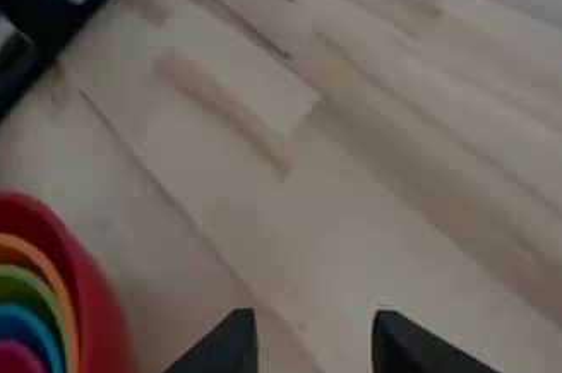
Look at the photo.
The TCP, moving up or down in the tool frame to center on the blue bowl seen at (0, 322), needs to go 14.0 centimetres down.
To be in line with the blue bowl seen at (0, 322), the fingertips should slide 19.4 centimetres left.
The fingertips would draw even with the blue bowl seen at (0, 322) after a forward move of 24.6 centimetres.
